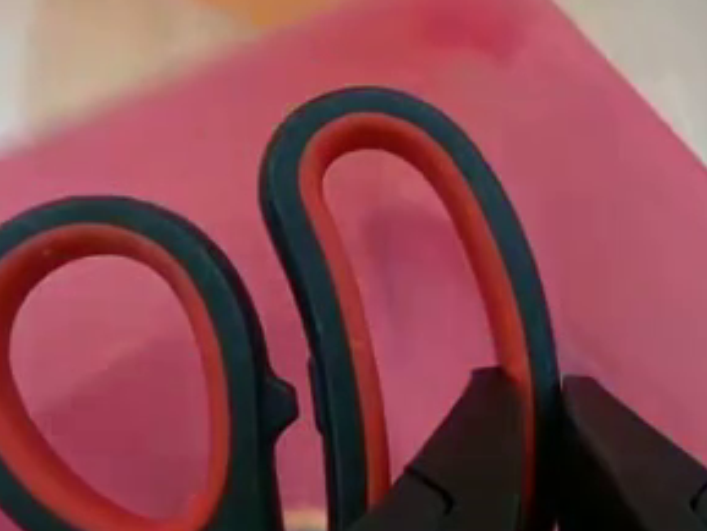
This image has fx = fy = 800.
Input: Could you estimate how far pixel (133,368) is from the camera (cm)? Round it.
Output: ~18 centimeters
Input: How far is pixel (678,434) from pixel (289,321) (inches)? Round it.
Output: ~4 inches
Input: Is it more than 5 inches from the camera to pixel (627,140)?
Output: yes
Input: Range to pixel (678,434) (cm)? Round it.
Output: ~18 centimeters
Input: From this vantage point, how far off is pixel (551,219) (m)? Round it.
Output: ~0.20 meters
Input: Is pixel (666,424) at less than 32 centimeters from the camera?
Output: yes
